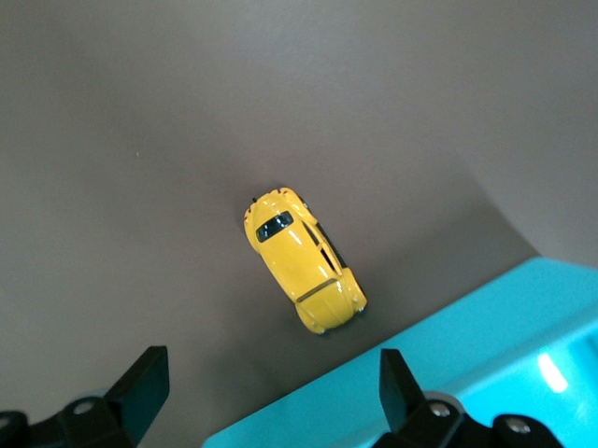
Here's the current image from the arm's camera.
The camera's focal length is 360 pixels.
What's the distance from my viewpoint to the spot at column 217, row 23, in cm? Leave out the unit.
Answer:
24.1
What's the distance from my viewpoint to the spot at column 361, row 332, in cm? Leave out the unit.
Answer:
26.8
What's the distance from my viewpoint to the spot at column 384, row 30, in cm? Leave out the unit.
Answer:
23.6
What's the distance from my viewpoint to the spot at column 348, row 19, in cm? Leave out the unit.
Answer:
23.6
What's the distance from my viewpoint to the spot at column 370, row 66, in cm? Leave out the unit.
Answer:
24.0
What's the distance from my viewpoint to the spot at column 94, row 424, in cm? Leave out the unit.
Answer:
9.8
